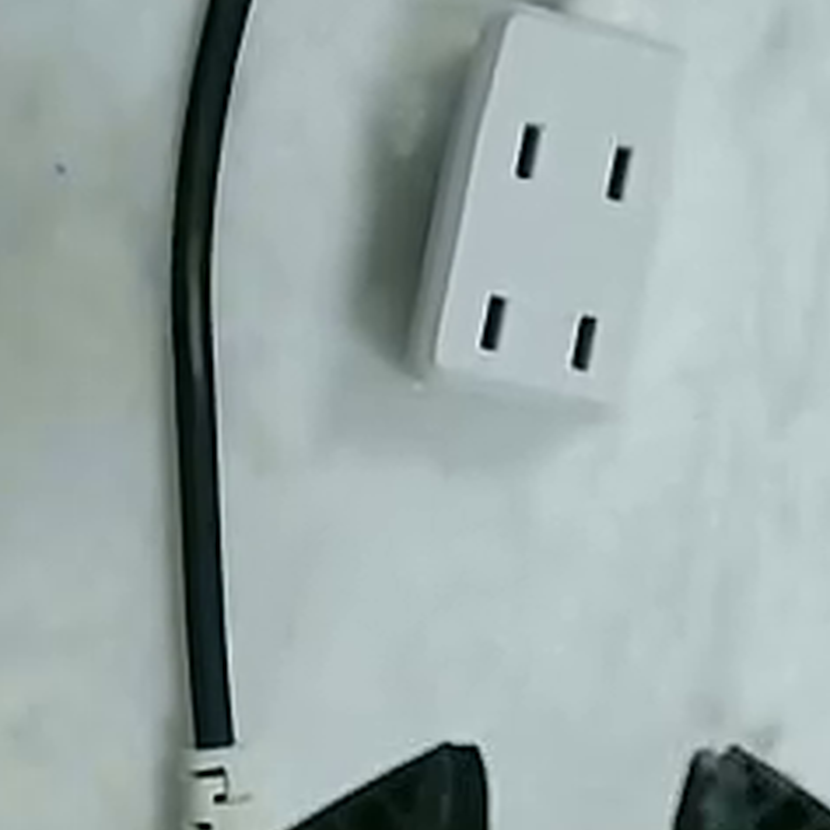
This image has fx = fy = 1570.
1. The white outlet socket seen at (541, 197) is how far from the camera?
Roughly 19.7 cm.
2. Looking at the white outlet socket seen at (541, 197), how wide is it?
Maybe 2.8 cm.
